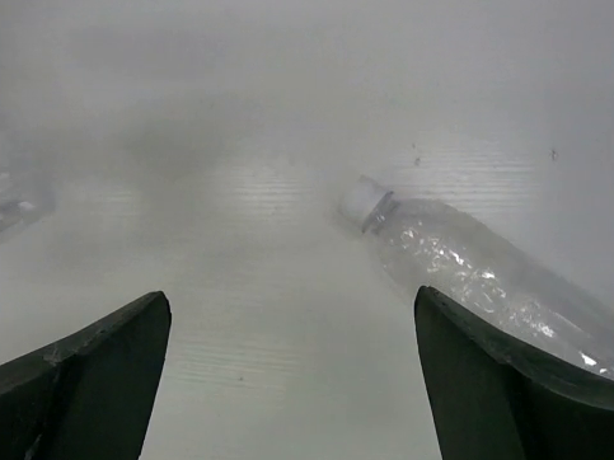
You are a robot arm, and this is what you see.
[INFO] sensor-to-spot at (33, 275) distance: 39.3 cm
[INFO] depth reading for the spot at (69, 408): 8.8 cm
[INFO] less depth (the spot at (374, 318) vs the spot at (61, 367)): the spot at (61, 367)
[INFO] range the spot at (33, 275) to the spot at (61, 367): 35.0 cm
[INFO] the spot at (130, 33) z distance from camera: 39.0 cm
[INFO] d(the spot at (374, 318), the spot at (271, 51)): 20.9 cm
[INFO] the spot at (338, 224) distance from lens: 36.2 cm
